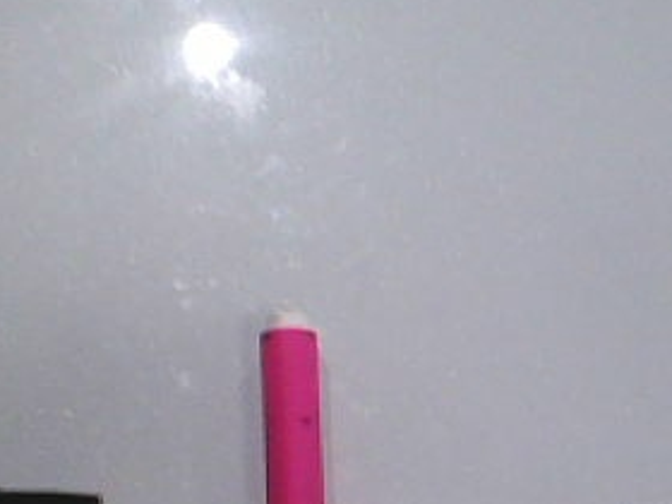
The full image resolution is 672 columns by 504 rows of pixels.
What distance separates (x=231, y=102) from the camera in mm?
352

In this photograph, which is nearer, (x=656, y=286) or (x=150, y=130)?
(x=656, y=286)

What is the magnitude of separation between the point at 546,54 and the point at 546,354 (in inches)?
3.56

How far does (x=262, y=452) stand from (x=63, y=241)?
0.278 feet

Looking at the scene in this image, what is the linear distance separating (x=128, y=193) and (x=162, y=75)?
3.8 centimetres

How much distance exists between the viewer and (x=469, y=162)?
0.342 meters

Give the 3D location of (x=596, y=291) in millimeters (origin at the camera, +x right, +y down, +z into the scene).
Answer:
(73, 11, 330)

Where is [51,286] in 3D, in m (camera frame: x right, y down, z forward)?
(-0.081, 0.010, 0.339)

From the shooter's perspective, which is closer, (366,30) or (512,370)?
(512,370)

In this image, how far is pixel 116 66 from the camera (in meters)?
0.358

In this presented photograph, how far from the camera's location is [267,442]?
0.315 m

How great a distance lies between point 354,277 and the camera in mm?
335

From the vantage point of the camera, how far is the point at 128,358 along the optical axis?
0.332 meters

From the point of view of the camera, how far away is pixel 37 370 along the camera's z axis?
33.3 cm

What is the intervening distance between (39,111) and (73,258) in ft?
0.154

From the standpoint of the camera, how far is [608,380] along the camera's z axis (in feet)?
1.057

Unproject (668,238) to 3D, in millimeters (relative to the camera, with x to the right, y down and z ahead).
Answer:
(94, -4, 332)

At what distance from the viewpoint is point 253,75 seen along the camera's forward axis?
0.354 metres

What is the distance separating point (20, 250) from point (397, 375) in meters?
0.115
